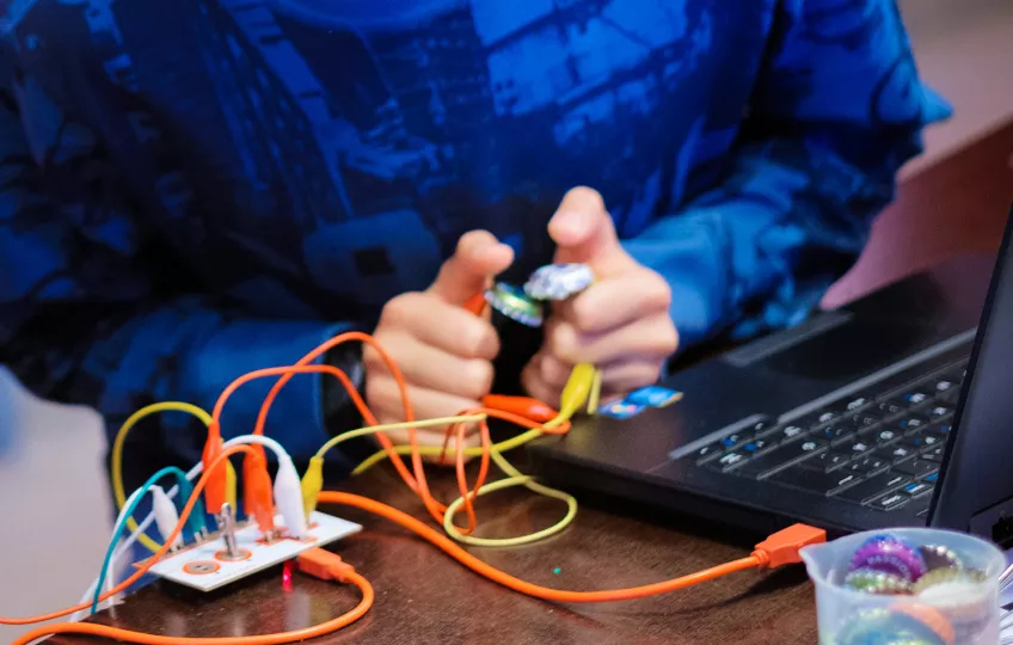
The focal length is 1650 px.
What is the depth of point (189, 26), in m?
1.059
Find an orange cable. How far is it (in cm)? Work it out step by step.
Pixel: (521, 584)
Edges: (320, 498), (757, 566)
Apparent span = √((757 - 320)² + (566 - 498)²) = 442 px
Physical span ≈ 21.7 cm
Distance = focal length × physical span / apparent span = 1650 × 21.7 / 442 = 81.0 cm
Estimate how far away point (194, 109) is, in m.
1.077
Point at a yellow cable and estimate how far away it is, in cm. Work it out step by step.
Pixel: (448, 520)
Edges: (314, 455), (575, 508)
Apparent span = √((575 - 314)² + (508 - 455)²) = 266 px
Physical span ≈ 14.0 cm
Distance = focal length × physical span / apparent span = 1650 × 14.0 / 266 = 86.8 cm
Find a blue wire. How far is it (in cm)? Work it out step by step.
Pixel: (123, 523)
Edges: (92, 613), (169, 466)
Apparent span = √((169 - 92)² + (613 - 466)²) = 166 px
Physical span ≈ 8.6 cm
Distance = focal length × physical span / apparent span = 1650 × 8.6 / 166 = 85.5 cm
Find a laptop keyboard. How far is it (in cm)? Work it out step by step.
Pixel: (853, 446)
Edges: (681, 458), (949, 429)
Apparent span = √((949 - 681)² + (458 - 429)²) = 270 px
Physical span ≈ 13.9 cm
Distance = focal length × physical span / apparent span = 1650 × 13.9 / 270 = 84.9 cm
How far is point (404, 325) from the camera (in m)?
1.040
